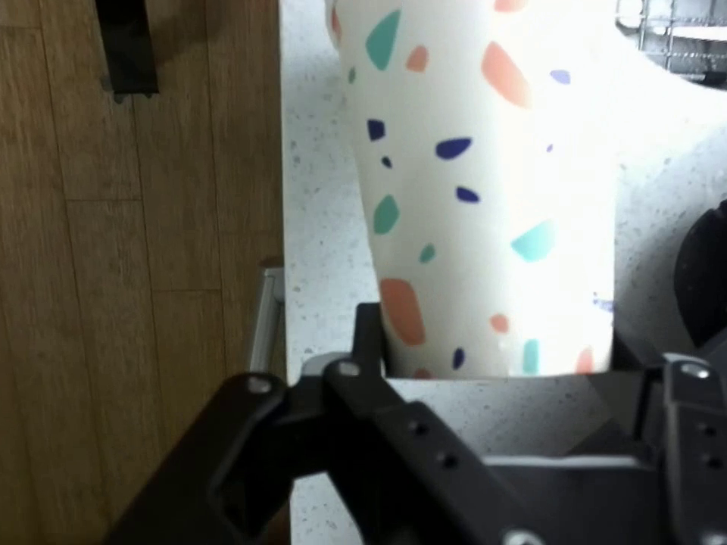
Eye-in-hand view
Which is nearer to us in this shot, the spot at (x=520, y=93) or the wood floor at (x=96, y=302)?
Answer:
The spot at (x=520, y=93)
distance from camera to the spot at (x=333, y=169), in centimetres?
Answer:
Approx. 21.9 centimetres
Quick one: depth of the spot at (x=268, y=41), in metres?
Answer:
Approx. 1.058 metres
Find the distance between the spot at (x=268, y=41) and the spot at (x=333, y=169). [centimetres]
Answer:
Approx. 94.3 centimetres
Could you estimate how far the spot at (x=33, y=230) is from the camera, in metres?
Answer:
Approx. 1.094 metres
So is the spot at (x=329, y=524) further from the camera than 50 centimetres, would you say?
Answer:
No
